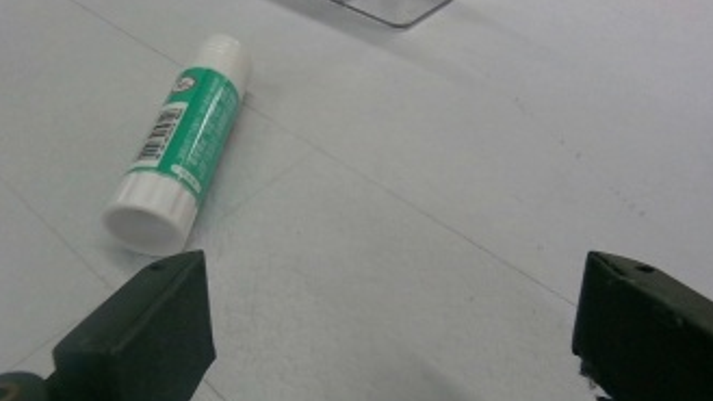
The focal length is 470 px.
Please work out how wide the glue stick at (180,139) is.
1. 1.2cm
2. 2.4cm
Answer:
2. 2.4cm
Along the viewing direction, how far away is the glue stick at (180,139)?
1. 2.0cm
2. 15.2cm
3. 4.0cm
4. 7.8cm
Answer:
2. 15.2cm
